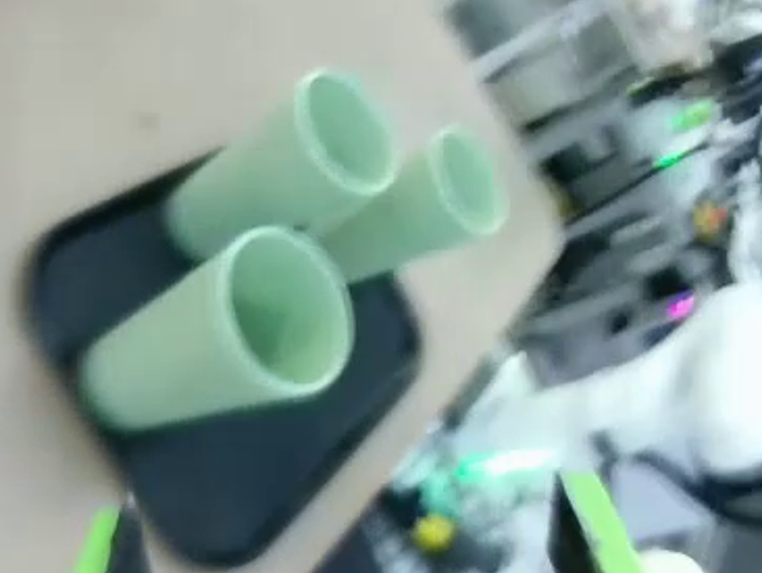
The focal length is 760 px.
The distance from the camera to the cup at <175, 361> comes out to 0.38 m.
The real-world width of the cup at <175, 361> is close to 0.08 m.
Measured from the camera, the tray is 0.51 m away.
